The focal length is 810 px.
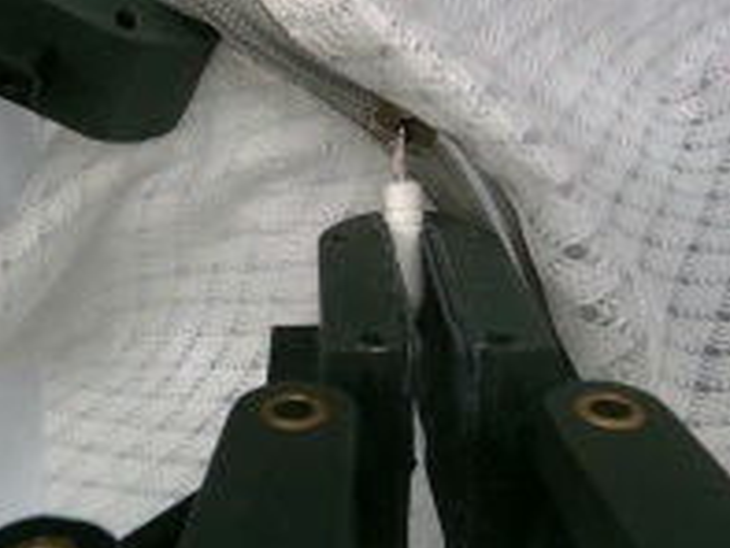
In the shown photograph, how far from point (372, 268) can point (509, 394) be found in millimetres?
22

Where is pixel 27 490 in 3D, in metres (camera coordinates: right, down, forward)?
(-0.064, 0.041, 0.151)

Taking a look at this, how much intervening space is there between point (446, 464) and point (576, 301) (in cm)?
3.0

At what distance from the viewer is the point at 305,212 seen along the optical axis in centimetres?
13.3

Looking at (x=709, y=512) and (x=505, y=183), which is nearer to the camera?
(x=709, y=512)

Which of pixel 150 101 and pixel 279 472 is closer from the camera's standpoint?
pixel 279 472

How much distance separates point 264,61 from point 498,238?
0.133 ft

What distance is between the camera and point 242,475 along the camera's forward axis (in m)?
0.062

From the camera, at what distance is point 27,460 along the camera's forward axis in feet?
0.504

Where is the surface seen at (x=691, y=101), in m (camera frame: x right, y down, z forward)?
(0.065, -0.034, 0.161)

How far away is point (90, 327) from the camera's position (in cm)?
15.3

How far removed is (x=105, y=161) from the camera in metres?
0.118

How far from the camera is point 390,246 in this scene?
0.094 meters

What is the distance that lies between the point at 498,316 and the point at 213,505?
0.033 meters

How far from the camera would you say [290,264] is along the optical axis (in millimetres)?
140

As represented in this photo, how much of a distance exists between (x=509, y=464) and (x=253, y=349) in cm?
8.2

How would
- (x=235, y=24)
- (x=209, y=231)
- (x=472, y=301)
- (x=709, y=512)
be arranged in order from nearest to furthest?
(x=709, y=512)
(x=472, y=301)
(x=235, y=24)
(x=209, y=231)

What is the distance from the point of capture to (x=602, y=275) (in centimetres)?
10.0

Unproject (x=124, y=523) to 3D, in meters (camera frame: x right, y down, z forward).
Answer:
(-0.043, 0.044, 0.144)

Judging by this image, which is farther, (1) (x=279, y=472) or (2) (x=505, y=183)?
(2) (x=505, y=183)

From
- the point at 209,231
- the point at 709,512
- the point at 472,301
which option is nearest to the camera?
the point at 709,512

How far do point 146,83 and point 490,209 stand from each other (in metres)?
0.047

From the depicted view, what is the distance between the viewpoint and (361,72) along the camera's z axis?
9.0cm
